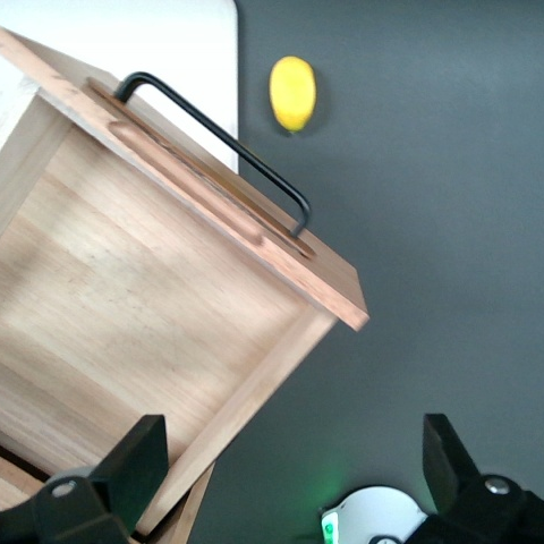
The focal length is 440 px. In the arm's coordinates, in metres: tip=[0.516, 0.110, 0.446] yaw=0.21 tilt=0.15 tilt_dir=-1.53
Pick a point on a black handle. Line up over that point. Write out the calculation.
Black handle: pixel (137, 78)
Going straight down, the gripper lands at: (308, 299)
Error right in the image ≈ -0.123 m
Error up in the image ≈ 0.145 m
Image right, in the arm's axes = (cos(yaw), sin(yaw)) = (cos(0.21), sin(0.21)) = (0.978, 0.208)
Image up, in the arm's axes = (-sin(yaw), cos(yaw)) = (-0.208, 0.978)
Move = error right · image right + error up · image up = -0.123 · (0.978, 0.208) + 0.145 · (-0.208, 0.978) = (-0.150, 0.116) m
Goal = tip + move = (0.516, 0.110) + (-0.150, 0.116) = (0.366, 0.226) m
Distance to move = √((-0.150)² + 0.116²) = 0.190 m
Lined up to begin with (within 0.02 m)? 0.190 ≥ 0.02, so no
